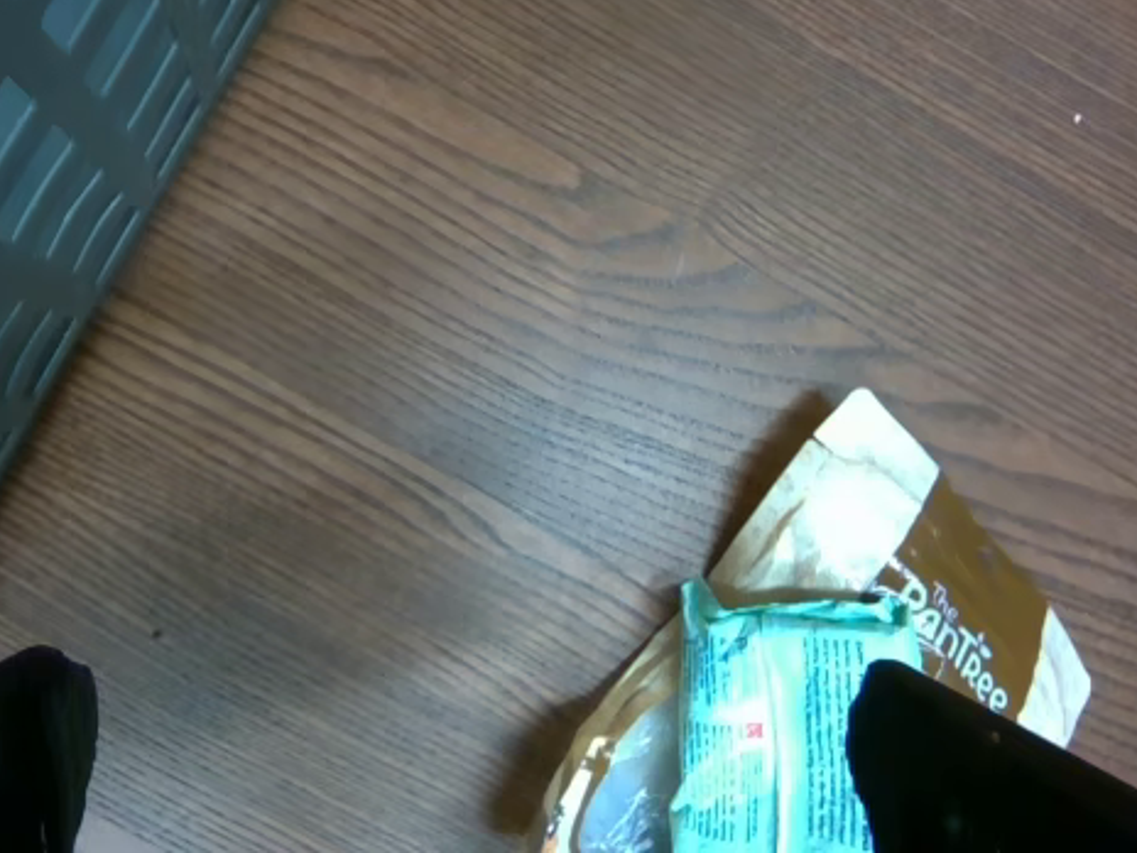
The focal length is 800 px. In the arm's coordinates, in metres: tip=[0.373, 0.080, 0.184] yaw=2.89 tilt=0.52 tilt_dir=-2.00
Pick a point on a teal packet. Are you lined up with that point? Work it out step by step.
Teal packet: at (775, 658)
Spot straight below the gripper: (410, 535)
Gap right in the image ~ 0.114 m
Gap up in the image ~ -0.034 m
Image right, in the arm's axes = (cos(yaw), sin(yaw)) = (cos(2.89), sin(2.89)) = (-0.969, 0.249)
Image up, in the arm's axes = (-sin(yaw), cos(yaw)) = (-0.249, -0.969)
Move = gap right * image right + gap up * image up = 0.114 * (-0.969, 0.249) + (-0.034) * (-0.249, -0.969) = (-0.102, 0.061) m
New position = tip + move = (0.373, 0.080) + (-0.102, 0.061) = (0.271, 0.141) m
Distance to move = sqrt((-0.102)**2 + 0.061**2) = 0.119 m
Lined up (within 0.02 m)? 0.119 >= 0.02, so no
